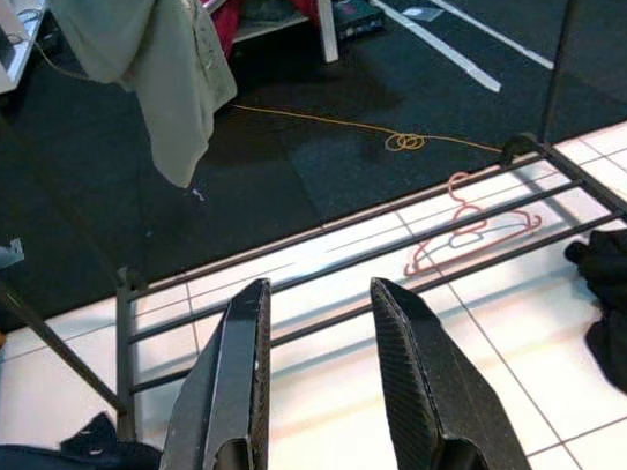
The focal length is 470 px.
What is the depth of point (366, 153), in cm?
135.3
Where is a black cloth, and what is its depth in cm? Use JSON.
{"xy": [614, 262], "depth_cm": 85.3}
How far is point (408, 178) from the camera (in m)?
1.243
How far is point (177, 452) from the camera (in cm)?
6.9
